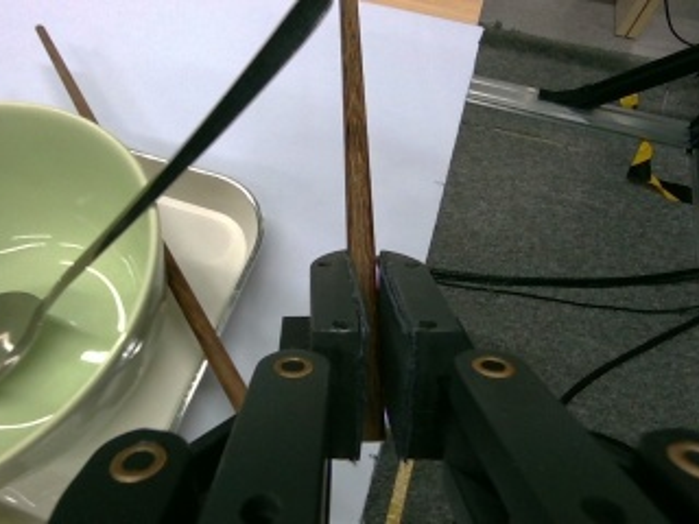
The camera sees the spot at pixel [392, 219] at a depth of 21.4 centimeters.
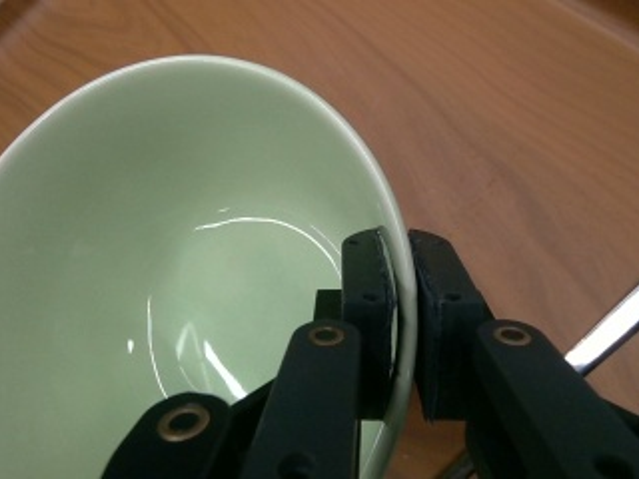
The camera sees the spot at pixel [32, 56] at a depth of 23.4 centimeters.
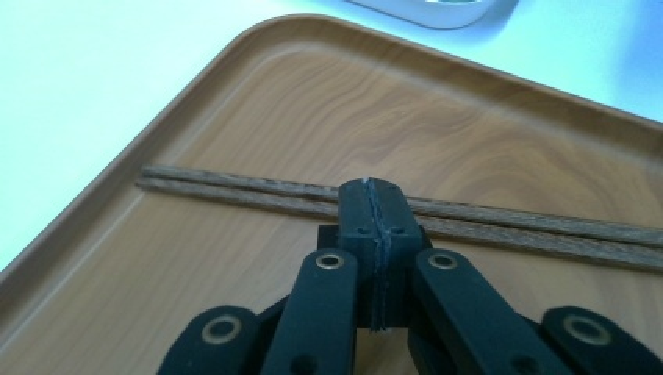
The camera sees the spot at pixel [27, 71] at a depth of 16.6 centimeters.
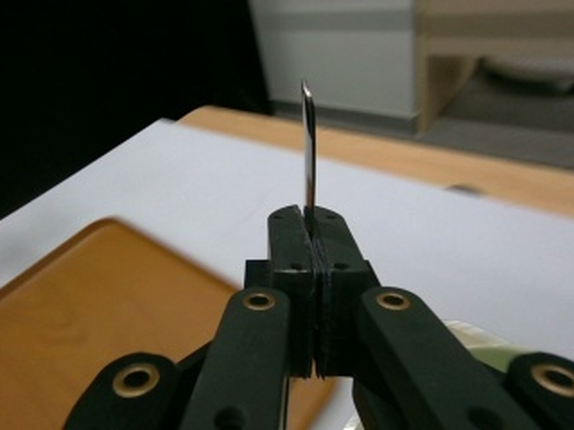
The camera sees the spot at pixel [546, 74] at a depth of 154.5 centimeters.
